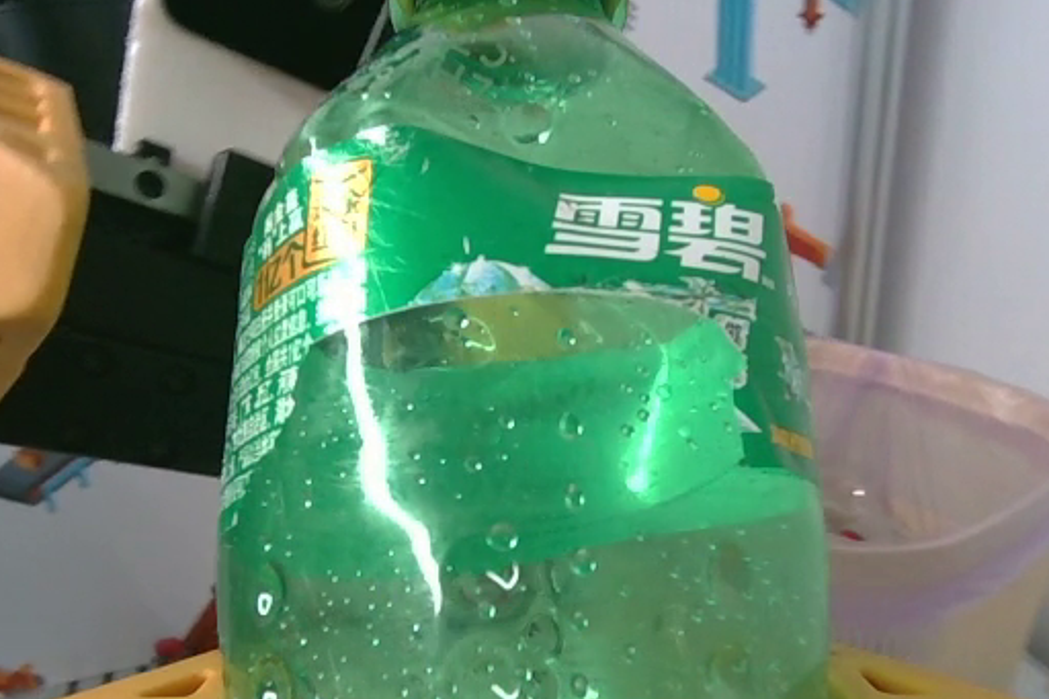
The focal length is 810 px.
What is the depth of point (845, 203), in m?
0.808
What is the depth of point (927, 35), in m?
0.752
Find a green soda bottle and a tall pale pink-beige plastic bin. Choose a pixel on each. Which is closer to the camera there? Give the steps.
Green soda bottle: pixel (525, 589), depth: about 5.8 cm
Tall pale pink-beige plastic bin: pixel (949, 466), depth: about 54.1 cm
Depths: 5.8 < 54.1
Answer: green soda bottle
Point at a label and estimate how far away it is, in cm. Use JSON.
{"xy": [408, 218], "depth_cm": 6.8}
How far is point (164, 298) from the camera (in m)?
0.166
